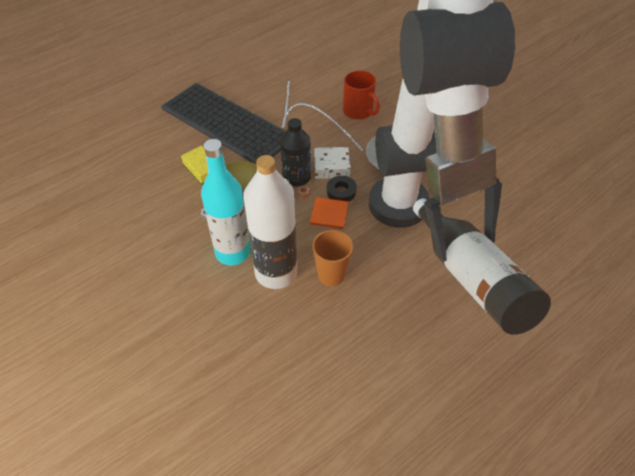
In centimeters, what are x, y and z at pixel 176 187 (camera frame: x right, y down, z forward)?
(-33.2, -11.9, 131.3)

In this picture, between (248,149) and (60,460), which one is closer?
(60,460)

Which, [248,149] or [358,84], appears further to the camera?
[358,84]

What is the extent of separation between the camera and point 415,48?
678 mm

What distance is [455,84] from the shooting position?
687mm

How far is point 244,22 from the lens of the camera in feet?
5.750

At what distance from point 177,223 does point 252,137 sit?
305 mm

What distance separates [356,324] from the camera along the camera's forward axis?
1.089 meters

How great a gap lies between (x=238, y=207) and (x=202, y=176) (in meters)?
0.282

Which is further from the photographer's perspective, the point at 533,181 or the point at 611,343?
the point at 533,181

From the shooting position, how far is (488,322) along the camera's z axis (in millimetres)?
1094

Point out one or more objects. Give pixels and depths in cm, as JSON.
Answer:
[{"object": "bottle", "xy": [490, 276], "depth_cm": 80.0}, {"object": "cup", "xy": [332, 250], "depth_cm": 114.2}, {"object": "mug", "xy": [360, 98], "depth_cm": 140.9}, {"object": "tile", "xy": [329, 212], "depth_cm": 125.3}]

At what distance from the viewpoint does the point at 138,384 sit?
3.307 feet

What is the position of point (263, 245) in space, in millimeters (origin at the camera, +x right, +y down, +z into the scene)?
(-100, 13, 1029)

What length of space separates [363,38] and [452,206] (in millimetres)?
687

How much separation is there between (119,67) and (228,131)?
1.523ft

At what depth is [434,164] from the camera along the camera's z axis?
780 mm

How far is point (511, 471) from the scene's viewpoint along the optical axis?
924 millimetres
